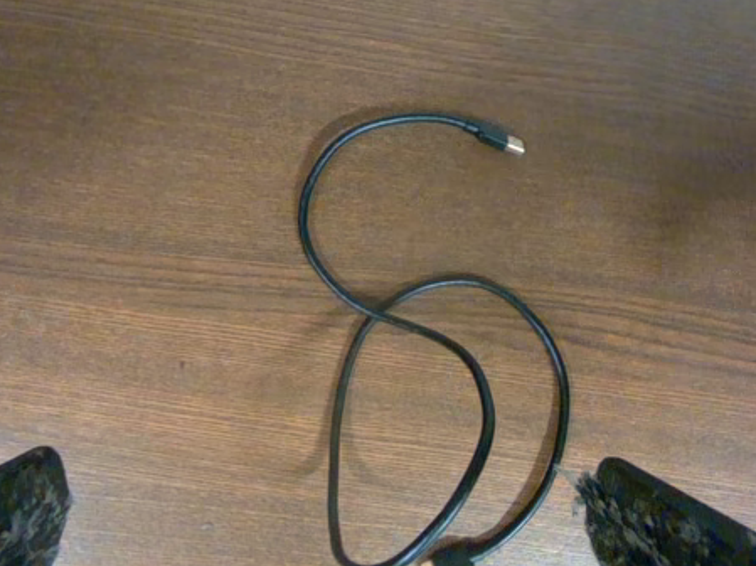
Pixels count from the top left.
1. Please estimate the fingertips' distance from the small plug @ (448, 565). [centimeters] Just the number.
24.7
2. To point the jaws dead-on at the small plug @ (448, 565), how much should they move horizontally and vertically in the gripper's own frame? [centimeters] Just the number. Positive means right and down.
(6.1, 19.9)
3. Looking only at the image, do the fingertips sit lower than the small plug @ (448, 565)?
no
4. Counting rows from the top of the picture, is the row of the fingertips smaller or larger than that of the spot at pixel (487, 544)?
smaller
